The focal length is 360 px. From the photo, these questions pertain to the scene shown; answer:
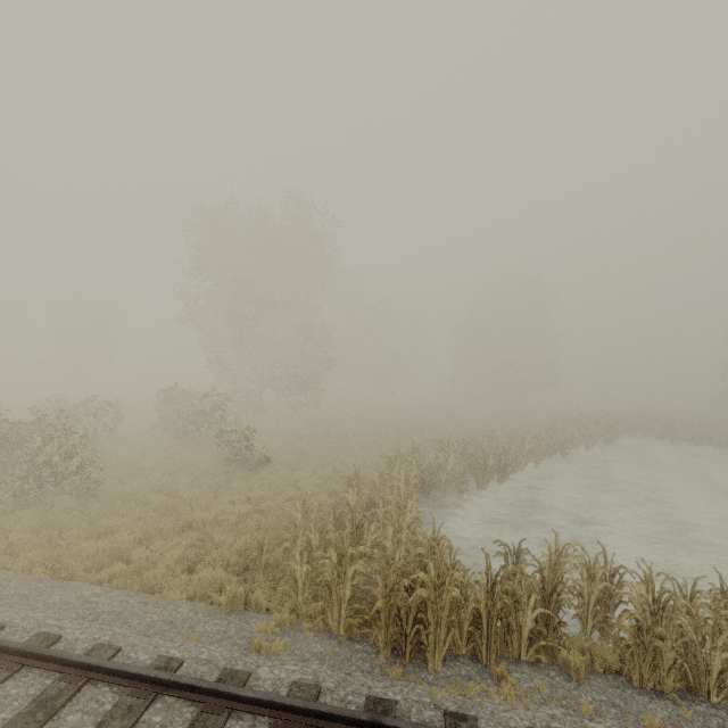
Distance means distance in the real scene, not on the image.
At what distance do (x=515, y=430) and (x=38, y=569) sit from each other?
91.8 feet

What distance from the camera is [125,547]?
834cm

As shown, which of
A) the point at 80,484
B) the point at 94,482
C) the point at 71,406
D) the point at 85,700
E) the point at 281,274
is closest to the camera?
the point at 85,700

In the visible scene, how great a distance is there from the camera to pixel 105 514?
1055cm

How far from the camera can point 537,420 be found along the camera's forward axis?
3425 cm

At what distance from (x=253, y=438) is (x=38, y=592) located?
28.7ft

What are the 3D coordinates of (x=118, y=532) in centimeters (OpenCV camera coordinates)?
(-645, 444, 958)

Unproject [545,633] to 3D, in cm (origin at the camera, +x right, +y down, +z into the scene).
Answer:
(295, 438, 593)

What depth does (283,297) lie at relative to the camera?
109 feet

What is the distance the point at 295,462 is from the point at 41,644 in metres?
11.8

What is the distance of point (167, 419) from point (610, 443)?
30.8 meters

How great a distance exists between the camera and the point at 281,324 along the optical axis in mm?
32688

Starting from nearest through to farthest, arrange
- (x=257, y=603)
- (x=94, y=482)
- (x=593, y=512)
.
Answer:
1. (x=257, y=603)
2. (x=94, y=482)
3. (x=593, y=512)

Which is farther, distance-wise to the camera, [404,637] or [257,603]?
[257,603]

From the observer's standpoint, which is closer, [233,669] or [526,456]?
[233,669]

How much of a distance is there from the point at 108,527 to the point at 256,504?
433 cm

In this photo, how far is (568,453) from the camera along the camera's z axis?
23953 millimetres

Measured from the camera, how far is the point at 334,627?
20.6 feet

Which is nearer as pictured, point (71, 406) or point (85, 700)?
point (85, 700)

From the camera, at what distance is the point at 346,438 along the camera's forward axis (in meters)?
21.2
